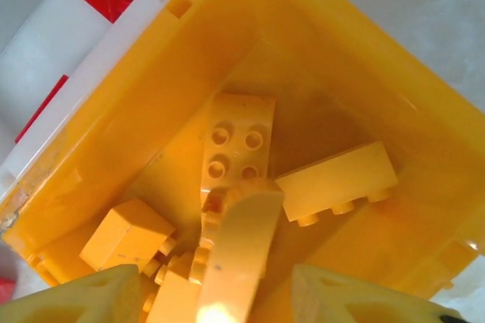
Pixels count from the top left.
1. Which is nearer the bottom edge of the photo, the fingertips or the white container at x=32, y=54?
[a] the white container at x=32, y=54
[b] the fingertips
[b] the fingertips
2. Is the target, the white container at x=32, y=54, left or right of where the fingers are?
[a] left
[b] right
[a] left
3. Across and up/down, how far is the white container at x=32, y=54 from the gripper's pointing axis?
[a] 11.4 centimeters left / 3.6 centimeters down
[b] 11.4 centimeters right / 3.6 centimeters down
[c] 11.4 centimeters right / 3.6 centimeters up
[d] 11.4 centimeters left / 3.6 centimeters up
[d] 11.4 centimeters left / 3.6 centimeters up
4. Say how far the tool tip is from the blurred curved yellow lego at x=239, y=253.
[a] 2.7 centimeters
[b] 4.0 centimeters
[a] 2.7 centimeters
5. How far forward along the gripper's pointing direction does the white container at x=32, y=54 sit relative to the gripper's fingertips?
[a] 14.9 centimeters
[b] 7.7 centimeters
[a] 14.9 centimeters
